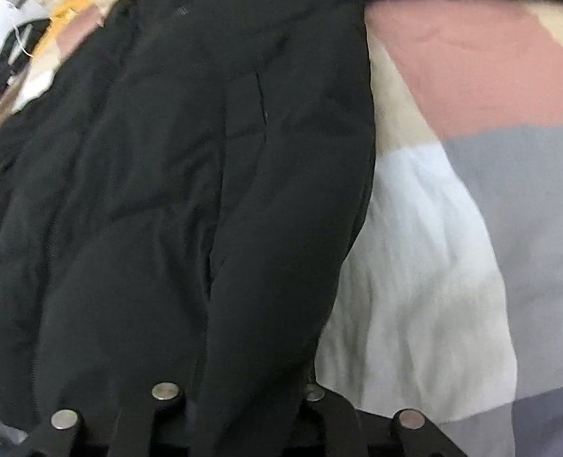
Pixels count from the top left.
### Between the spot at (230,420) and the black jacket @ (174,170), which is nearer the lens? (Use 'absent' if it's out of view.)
the spot at (230,420)

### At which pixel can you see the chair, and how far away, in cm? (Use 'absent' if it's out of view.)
absent

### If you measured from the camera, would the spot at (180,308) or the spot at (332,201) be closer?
the spot at (332,201)

